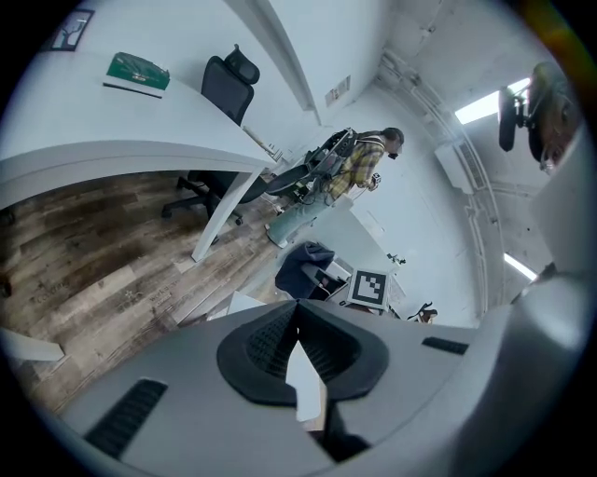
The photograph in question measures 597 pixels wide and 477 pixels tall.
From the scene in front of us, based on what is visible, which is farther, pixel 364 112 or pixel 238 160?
pixel 364 112

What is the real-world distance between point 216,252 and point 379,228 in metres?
1.68

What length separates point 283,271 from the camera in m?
0.34

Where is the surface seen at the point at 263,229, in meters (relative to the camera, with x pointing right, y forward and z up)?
(-0.349, 1.470, 0.059)

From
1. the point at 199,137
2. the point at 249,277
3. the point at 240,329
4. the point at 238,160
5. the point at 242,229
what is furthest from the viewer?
the point at 242,229

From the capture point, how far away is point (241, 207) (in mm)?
1426

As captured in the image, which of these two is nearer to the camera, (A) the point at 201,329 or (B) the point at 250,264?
(A) the point at 201,329

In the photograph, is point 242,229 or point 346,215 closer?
point 346,215

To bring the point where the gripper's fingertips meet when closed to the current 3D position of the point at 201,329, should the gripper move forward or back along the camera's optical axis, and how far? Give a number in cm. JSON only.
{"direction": "back", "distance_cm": 3.9}

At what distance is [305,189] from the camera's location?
237.7cm

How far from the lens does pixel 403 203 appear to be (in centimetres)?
237.7

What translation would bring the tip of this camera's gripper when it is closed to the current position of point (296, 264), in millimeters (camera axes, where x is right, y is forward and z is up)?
(-8, 215, -15)

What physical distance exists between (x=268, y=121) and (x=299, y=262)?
194.2 centimetres

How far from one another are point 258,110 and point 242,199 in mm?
1266

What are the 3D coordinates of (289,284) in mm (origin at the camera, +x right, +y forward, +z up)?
(-16, 327, -119)

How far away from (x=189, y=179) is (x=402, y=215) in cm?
327.8

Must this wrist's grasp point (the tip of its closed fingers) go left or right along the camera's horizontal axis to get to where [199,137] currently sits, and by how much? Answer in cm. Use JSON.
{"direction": "left", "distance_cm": 18.9}

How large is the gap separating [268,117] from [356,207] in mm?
2181

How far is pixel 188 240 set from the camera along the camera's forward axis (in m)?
0.79

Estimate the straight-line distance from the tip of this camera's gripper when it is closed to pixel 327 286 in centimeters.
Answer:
17.0

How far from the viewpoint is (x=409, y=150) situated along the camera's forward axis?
6.642ft

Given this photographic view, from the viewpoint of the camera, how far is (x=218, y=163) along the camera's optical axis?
0.930 ft

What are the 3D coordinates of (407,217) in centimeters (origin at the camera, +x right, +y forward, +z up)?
(226.1, 243.0, 36.2)

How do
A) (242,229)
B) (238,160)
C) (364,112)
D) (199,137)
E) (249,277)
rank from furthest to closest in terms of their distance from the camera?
(364,112)
(242,229)
(249,277)
(238,160)
(199,137)

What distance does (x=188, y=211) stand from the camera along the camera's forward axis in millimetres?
906

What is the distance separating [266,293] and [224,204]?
2.393 ft

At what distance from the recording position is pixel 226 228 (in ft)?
3.59
